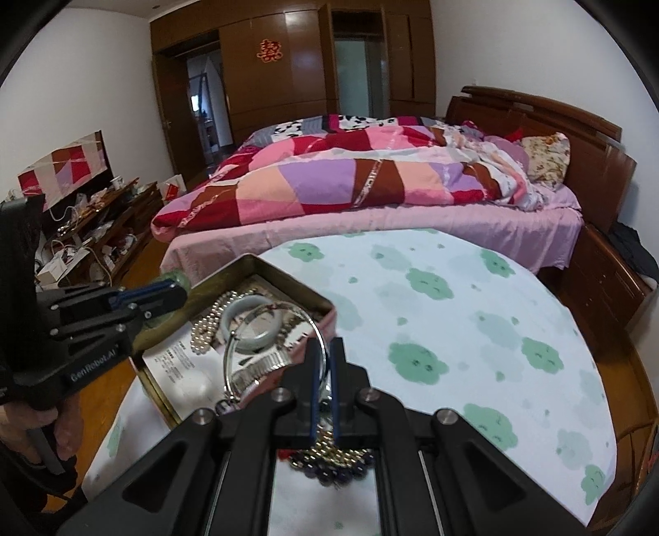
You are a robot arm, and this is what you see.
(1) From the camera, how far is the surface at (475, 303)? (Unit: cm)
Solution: 28.4
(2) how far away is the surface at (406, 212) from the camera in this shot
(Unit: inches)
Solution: 31.4
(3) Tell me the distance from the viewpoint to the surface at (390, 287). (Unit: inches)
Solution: 12.8
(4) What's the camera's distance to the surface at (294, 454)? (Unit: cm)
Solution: 17.3
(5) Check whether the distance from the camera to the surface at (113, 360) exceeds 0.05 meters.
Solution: yep
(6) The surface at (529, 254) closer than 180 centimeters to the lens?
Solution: yep
